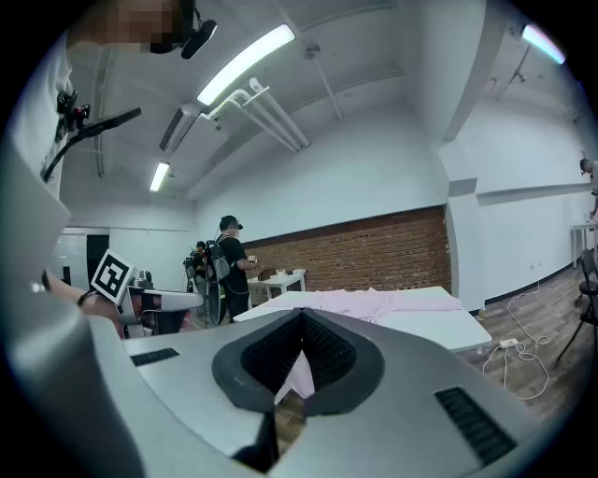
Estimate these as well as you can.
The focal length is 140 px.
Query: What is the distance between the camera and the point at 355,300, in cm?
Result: It's 80.6 centimetres away.
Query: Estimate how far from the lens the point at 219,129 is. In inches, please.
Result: That's 55.0 inches.
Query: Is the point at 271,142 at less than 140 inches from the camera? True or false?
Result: true
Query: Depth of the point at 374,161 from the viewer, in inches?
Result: Depth: 62.8 inches.
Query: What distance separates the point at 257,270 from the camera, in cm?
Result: It's about 269.4 centimetres away.
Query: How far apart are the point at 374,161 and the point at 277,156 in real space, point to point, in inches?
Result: Around 64.0 inches, point to point.
